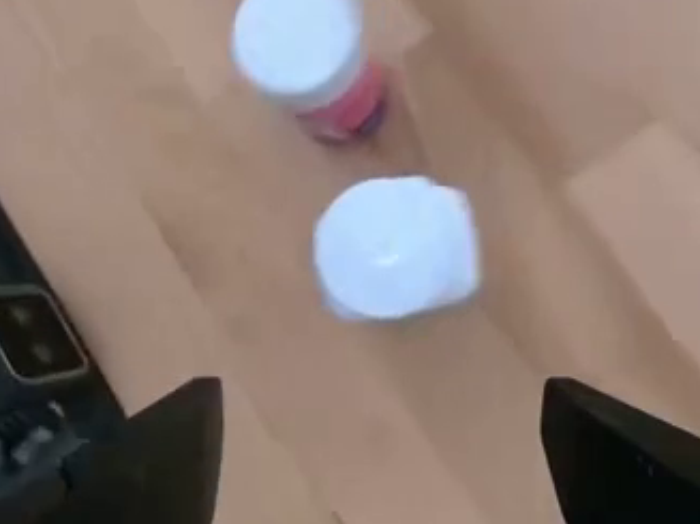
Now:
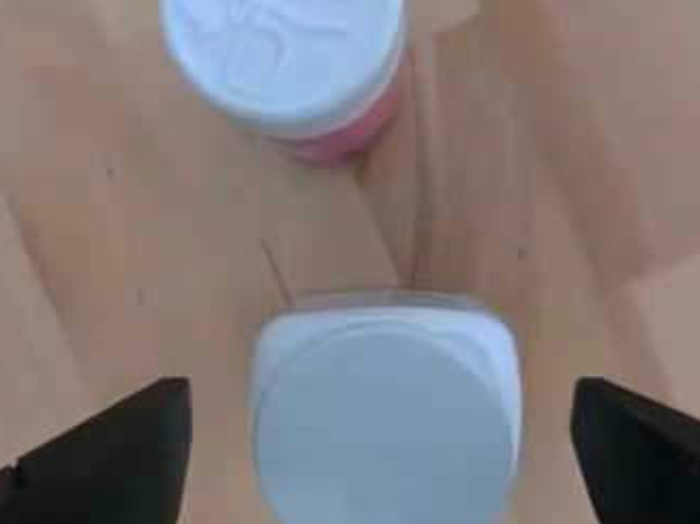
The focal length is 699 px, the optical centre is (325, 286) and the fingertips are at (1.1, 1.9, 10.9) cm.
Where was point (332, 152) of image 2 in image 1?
[345, 126]
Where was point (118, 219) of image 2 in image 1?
[222, 209]
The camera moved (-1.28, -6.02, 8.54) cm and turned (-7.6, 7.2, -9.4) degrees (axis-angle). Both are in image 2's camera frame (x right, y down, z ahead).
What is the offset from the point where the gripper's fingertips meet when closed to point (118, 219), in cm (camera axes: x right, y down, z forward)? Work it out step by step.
Match in image 1: (222, 209)
Lens distortion: small
Corrected for the turn = (222, 209) rotated by (7.6, -7.2, 9.4) degrees = (149, 86)
Shift in y = 86 - 219 = -133 px
Pixels from centre = 86 - 286 = -200 px
Depth = (focal length · move down - pixels from centre · move ahead) / shift = (699 · (-6.02) - (-200) · 8.54) / (-133) = (-4207.98 - (-1708)) / (-133) = -2499.98 / (-133) = 18.8 cm
Right of the camera = (x - centre x) · depth / focal length = (118 - 325) · 18.8 / 699 = -5.6 cm
Down from the camera = (y - centre y) · depth / focal length = (219 - 286) · 18.8 / 699 = -1.8 cm
From the fingertips = (right, down, depth) - fingertips = (-5.6, -1.8, 18.8) - (1.1, 1.9, 10.9) = (-6.7, -3.7, 7.9) cm
If I closed now, would that point be between the fingertips? no
